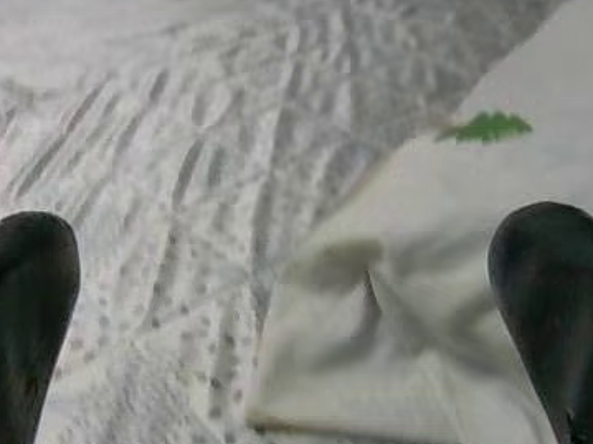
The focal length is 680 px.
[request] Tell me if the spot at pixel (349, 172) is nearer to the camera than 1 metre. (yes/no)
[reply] Yes
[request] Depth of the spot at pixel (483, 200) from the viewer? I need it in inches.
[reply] I'd say 12.9 inches.
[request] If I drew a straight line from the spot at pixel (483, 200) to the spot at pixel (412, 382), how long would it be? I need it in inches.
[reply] Just about 4.3 inches.
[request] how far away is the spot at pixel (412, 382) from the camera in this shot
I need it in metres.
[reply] Roughly 0.368 metres.
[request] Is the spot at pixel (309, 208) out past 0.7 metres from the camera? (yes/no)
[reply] No
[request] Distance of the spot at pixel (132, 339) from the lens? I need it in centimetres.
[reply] I'd say 41.2 centimetres.
